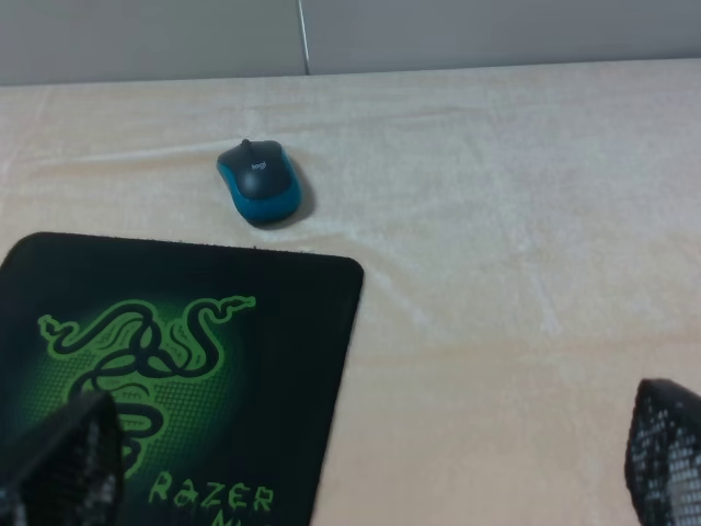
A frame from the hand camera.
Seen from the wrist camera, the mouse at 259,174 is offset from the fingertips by 2.8 inches to the left.
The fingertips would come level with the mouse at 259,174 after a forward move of 15.7 inches.
